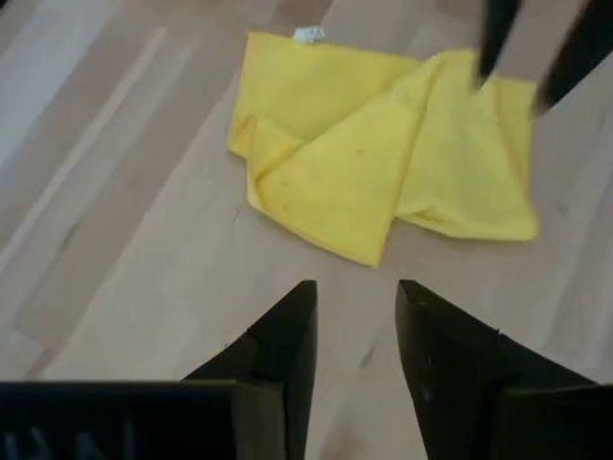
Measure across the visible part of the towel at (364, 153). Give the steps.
Actual span ≈ 29.1 cm
Endpoints: (230, 143), (529, 166)
Span in pixels = √((529 - 230)² + (166 - 143)²) = 300 px
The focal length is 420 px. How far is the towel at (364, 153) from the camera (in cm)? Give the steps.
Depth = focal length · actual span / span in pixels = 420 · 29.1 / 300 = 40.7 cm
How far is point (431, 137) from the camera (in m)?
0.397
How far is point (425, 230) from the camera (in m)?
0.387
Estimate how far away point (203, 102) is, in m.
0.402
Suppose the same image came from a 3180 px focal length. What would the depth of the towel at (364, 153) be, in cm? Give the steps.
Depth = focal length · actual span / span in pixels = 3180 · 29.1 / 300 = 308.5 cm
